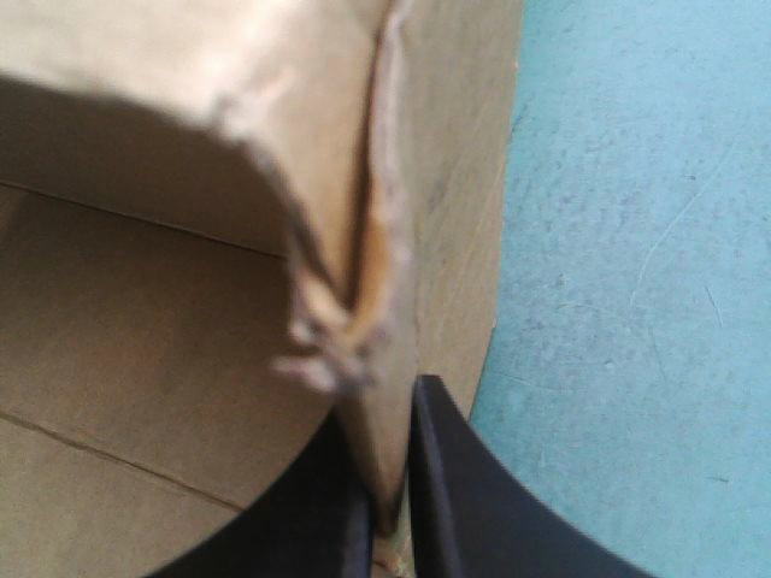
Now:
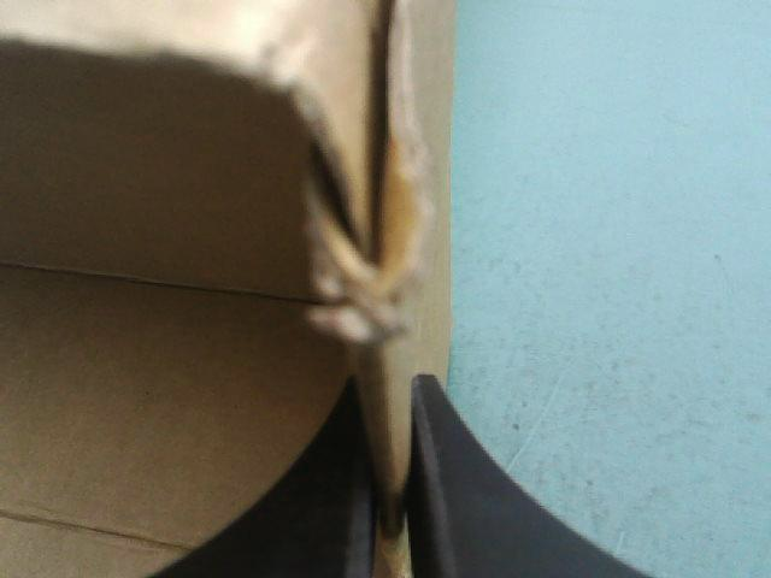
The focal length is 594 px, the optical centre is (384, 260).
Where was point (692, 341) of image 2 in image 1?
out of view
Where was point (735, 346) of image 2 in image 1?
out of view
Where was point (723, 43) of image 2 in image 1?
out of view
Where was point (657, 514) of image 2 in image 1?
out of view
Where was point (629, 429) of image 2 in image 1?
out of view
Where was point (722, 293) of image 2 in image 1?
out of view
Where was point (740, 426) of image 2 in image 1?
out of view
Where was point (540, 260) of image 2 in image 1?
[715, 51]
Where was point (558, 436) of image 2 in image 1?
[733, 186]
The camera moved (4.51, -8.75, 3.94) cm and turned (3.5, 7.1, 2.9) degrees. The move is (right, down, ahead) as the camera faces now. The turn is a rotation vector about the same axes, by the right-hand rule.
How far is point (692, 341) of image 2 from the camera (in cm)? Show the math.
Same point in image 1: out of view, so can't triangulate
Depth by eye ≈ 24.3 cm
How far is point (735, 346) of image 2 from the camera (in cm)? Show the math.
Same point in image 1: out of view, so can't triangulate
Depth by eye ≈ 24.1 cm
